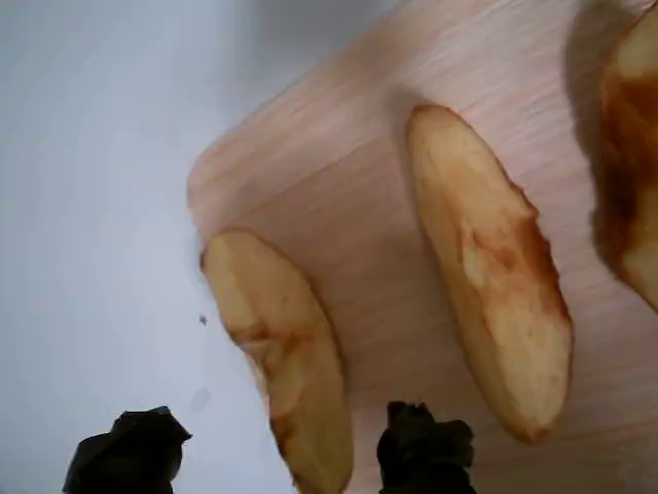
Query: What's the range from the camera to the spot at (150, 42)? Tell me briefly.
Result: Along the camera's viewing axis, the spot at (150, 42) is 161 mm out.
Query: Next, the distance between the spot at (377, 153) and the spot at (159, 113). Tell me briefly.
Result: The 3D distance between the spot at (377, 153) and the spot at (159, 113) comes to 104 mm.
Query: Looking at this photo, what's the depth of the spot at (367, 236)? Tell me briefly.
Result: Along the camera's viewing axis, the spot at (367, 236) is 124 mm out.
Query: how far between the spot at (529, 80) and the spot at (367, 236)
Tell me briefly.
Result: A string stretched from the spot at (529, 80) to the spot at (367, 236) would measure 63 mm.
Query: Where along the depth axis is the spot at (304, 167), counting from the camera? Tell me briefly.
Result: In this image, the depth of the spot at (304, 167) is roughly 132 mm.
